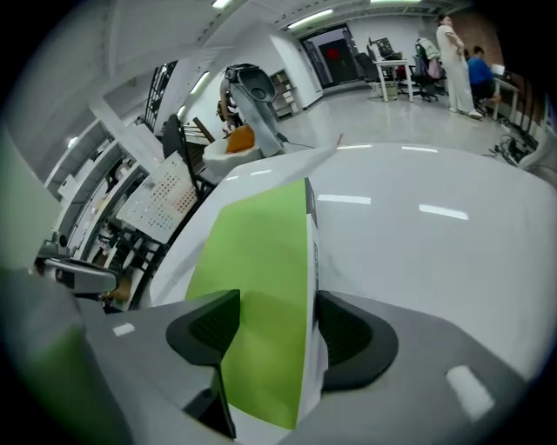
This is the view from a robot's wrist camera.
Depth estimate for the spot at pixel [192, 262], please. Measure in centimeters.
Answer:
24.2 cm
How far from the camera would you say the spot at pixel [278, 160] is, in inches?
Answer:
12.6 in
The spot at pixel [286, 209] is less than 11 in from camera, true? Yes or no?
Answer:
yes
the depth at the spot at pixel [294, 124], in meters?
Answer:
2.224 m
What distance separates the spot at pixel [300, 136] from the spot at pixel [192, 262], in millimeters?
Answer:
2031 mm
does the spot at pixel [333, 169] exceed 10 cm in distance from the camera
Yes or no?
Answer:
yes
